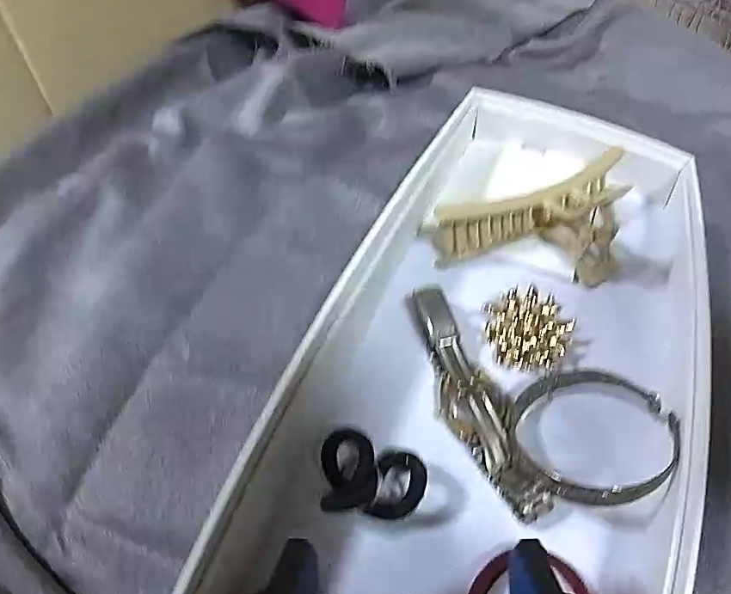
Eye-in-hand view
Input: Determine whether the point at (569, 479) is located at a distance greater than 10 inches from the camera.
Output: nope
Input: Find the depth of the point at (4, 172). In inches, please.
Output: Depth: 11.6 inches.
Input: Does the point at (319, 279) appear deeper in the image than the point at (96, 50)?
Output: nope
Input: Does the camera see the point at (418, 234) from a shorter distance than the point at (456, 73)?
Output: yep
